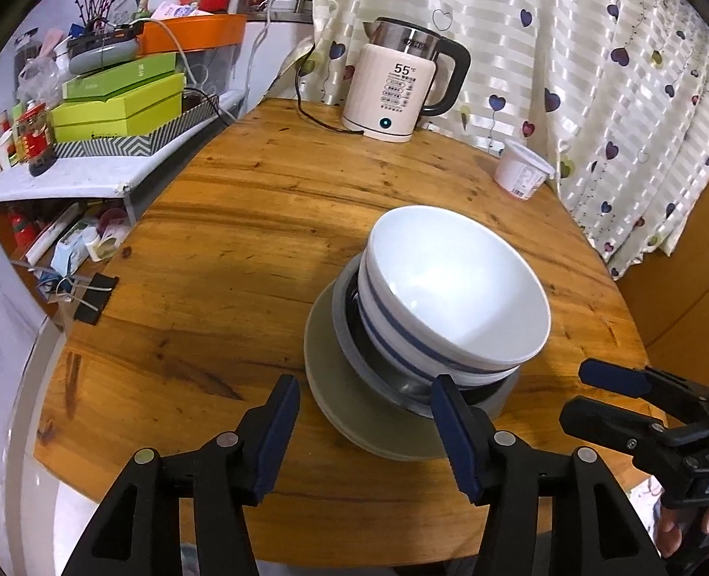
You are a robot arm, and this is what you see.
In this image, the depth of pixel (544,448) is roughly 19.0 centimetres.
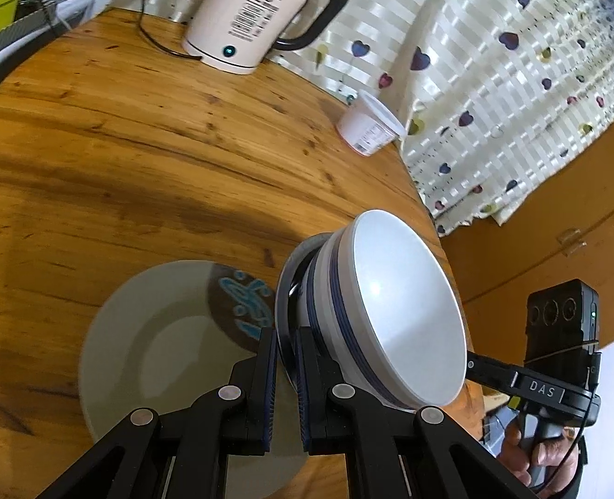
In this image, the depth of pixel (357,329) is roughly 10.6 centimetres.
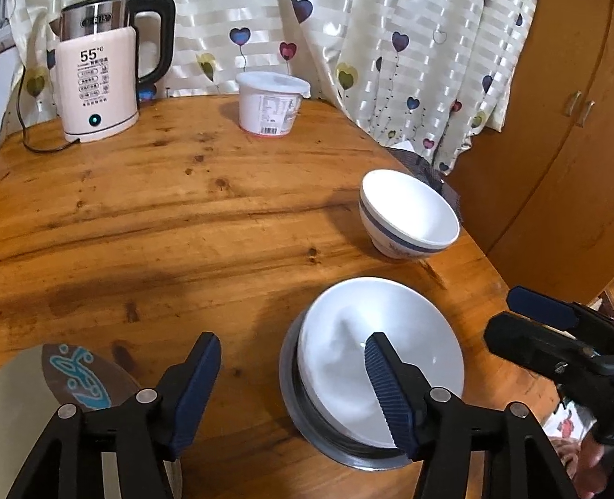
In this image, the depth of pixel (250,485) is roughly 13.4 centimetres.
